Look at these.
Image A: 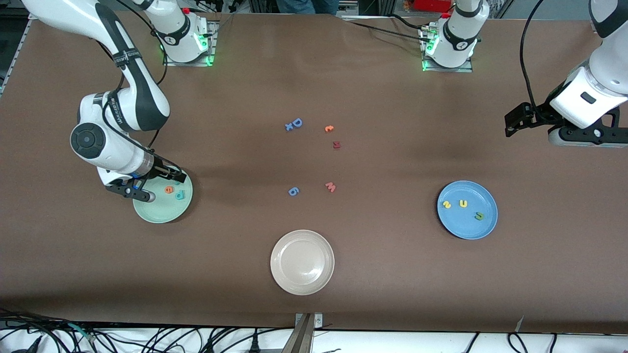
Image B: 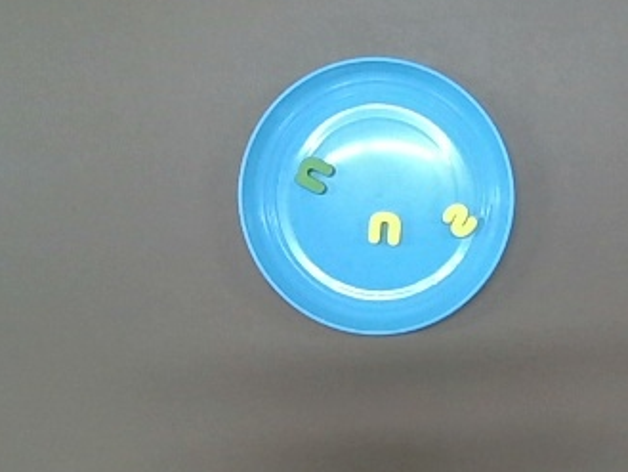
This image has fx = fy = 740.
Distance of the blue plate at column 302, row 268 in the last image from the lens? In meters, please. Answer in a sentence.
The blue plate at column 302, row 268 in the last image is at a depth of 0.556 metres.

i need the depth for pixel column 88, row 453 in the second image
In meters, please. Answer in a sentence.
From the lens, pixel column 88, row 453 in the second image is about 0.602 metres away.

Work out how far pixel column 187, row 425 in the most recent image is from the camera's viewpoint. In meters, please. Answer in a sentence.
Pixel column 187, row 425 in the most recent image lies at roughly 0.588 metres from the camera.

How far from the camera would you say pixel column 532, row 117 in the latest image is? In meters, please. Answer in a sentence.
From where the picture was taken, pixel column 532, row 117 in the latest image is about 0.534 metres away.

